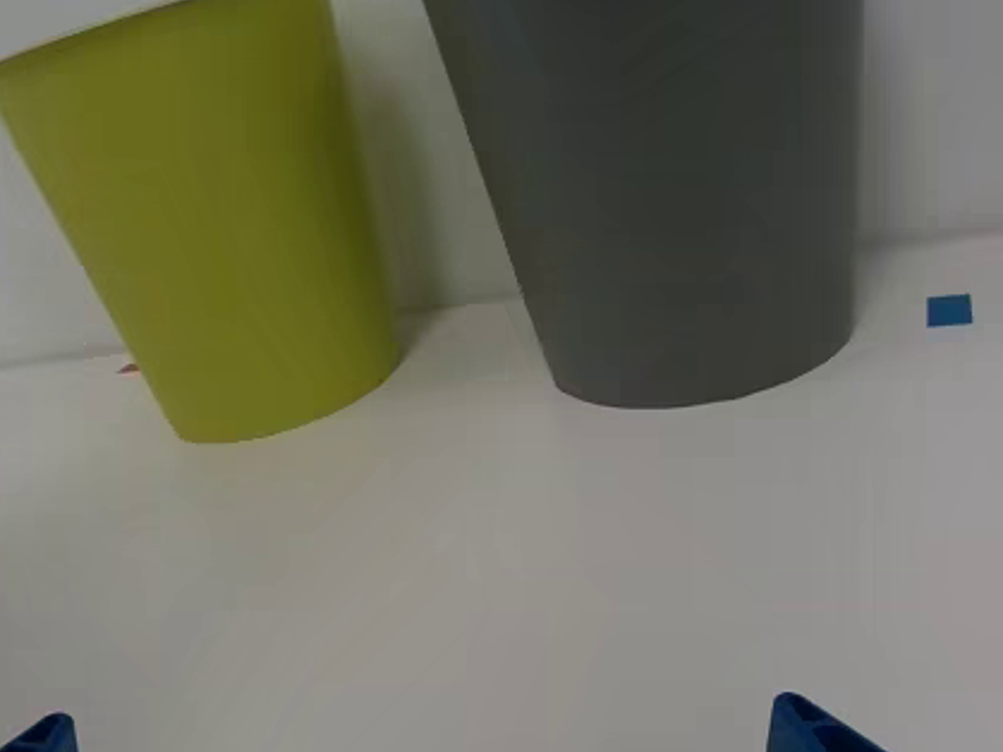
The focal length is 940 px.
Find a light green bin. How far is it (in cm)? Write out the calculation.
Position in the image: (228, 231)
Edge pixels: (147, 10), (275, 434)
Size in the image = sqrt((275 - 147)^2 + (434 - 10)^2) = 443 px
True size: about 22.9 cm
Depth = focal length * true size / size in the image = 940 * 22.9 / 443 = 48.6 cm
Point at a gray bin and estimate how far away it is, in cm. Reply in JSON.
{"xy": [669, 123], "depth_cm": 37.4}
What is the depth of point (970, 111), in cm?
50.1
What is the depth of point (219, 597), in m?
0.404
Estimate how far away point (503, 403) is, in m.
0.502
